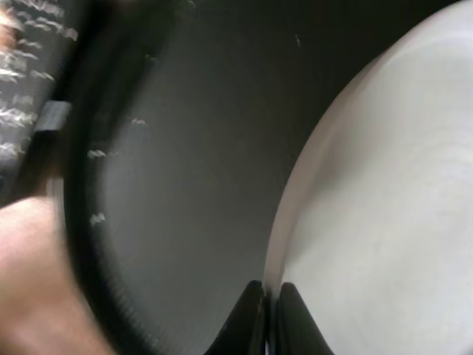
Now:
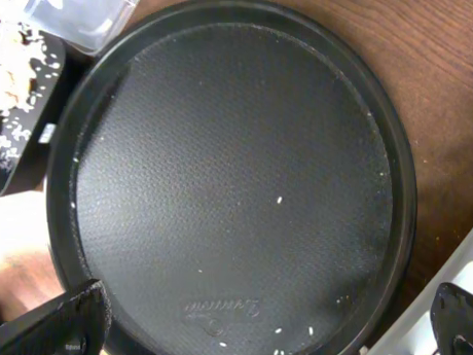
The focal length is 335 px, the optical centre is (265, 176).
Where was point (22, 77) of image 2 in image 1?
out of view
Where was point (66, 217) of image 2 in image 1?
[91, 234]
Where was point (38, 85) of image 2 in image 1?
[26, 41]
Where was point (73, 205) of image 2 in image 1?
[100, 216]
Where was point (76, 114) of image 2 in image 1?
[100, 86]
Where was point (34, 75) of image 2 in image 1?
[16, 24]
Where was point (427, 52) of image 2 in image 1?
out of view
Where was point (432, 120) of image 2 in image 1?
out of view
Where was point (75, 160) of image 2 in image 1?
[99, 152]
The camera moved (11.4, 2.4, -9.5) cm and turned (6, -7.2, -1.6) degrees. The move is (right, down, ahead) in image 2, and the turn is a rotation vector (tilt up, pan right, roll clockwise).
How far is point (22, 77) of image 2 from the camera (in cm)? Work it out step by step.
Same point in image 1: out of view, so can't triangulate
Depth by eye ≈ 38.3 cm
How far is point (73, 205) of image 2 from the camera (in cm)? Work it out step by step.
Same point in image 1: (100, 216)
Lens distortion: small
Without the rotation = (100, 216) rotated by (-6, 7.2, 1.6) degrees = (146, 245)
Shift in x = 146 - 73 = 73 px
Pixels from centre = 146 - 265 = -119 px
Depth = (focal length × move right - pixels from centre × move ahead) / shift = (335 × 11.4 - (-119) × (-9.5)) / 73 = (3819 - 1130.5) / 73 = 2688.5 / 73 = 36.8 cm
